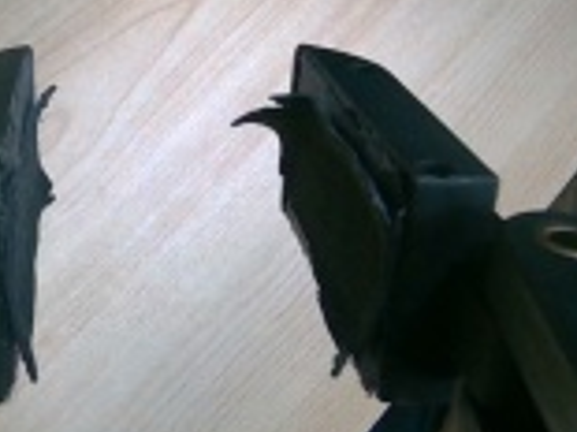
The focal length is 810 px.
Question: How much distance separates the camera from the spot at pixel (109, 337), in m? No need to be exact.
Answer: 0.21 meters

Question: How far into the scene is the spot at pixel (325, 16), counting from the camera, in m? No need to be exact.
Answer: 0.24 meters

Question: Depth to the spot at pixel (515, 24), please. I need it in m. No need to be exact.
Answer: 0.27 meters

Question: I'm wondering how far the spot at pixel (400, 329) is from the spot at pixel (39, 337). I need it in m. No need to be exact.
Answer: 0.13 meters

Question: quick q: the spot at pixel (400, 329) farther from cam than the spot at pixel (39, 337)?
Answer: No

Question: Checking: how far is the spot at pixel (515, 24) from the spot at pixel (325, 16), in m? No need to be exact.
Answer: 0.07 meters

